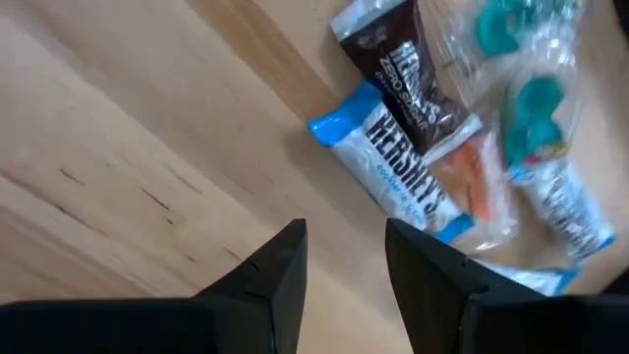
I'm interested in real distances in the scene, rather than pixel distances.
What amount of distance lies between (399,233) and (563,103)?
13.3 cm

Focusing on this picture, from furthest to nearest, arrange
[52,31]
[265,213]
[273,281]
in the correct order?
[265,213]
[52,31]
[273,281]

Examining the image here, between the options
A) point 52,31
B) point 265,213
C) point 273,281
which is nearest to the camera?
point 273,281

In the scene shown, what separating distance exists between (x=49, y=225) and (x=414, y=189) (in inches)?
5.82

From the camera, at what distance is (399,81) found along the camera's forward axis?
0.13m

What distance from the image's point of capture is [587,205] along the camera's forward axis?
17.1 cm

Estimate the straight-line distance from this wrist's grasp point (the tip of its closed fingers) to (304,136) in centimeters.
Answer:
4.8

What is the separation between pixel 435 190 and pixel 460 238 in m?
0.04

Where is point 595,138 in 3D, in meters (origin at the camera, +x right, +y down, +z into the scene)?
(0.149, -0.021, 0.172)

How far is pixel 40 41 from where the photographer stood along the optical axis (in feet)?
0.34

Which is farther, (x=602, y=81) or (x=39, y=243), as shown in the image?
(x=602, y=81)

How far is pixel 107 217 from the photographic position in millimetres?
126

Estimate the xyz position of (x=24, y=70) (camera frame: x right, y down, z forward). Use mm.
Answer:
(-99, -36, 105)

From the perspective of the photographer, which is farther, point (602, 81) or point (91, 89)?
point (602, 81)

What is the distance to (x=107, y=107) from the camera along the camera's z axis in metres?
0.11

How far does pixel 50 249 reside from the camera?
125 mm

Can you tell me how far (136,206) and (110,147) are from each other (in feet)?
0.08

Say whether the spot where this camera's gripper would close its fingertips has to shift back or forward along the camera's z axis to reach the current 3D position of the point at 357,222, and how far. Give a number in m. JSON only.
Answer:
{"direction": "forward", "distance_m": 0.045}

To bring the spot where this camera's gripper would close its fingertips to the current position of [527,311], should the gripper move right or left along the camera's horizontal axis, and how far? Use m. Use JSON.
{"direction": "right", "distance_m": 0.018}

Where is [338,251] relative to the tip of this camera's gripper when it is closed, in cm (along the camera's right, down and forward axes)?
(-0.2, 1.8, 4.8)

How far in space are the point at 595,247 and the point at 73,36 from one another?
0.868 ft

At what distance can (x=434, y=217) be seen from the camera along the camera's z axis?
149 mm

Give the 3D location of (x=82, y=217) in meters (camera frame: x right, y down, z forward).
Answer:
(-0.094, 0.016, 0.124)

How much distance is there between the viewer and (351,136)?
127 millimetres

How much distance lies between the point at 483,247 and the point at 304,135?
0.12 m

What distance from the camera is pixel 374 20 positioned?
11.9cm
